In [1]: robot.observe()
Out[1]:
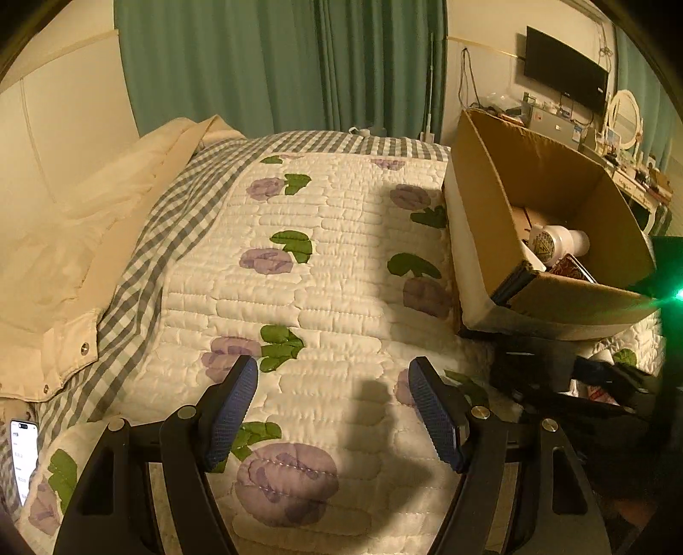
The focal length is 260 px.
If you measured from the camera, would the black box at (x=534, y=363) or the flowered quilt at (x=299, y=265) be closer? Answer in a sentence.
It looks like the black box is nearer.
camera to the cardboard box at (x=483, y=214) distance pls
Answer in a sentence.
The camera is 14.9cm from the cardboard box at (x=483, y=214).
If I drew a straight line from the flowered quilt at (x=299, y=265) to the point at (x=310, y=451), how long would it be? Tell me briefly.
About 15.0cm apart.
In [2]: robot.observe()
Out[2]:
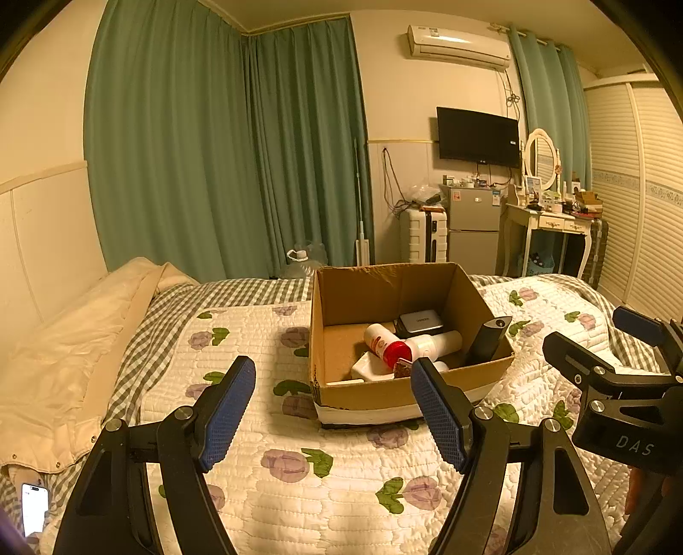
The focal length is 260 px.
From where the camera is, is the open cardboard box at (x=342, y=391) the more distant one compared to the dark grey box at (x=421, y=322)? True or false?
false
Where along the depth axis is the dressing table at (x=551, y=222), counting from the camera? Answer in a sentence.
It's 134.4cm away.
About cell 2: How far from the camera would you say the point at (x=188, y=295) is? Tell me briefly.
58.7cm.
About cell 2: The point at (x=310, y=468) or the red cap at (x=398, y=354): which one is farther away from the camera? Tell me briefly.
Probably the red cap at (x=398, y=354).
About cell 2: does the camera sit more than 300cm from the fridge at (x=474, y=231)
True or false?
false
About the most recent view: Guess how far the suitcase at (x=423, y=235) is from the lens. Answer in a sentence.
The camera is 164.6cm from the suitcase at (x=423, y=235).
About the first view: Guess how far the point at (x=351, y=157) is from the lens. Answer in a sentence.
It's about 31.6cm away.
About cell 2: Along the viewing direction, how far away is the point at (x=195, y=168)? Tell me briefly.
121.7cm or so.
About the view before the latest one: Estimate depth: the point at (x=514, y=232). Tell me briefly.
Maybe 11.1cm.
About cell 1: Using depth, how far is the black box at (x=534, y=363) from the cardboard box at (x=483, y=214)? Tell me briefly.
Somewhere around 10.9cm.
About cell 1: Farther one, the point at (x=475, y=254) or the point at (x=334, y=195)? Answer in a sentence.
I'd go with the point at (x=334, y=195).
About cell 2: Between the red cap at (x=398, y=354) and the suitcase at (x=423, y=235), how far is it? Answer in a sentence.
I get 150.4cm.
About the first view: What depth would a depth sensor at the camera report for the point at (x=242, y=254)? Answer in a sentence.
The point at (x=242, y=254) sits about 22.8cm away.
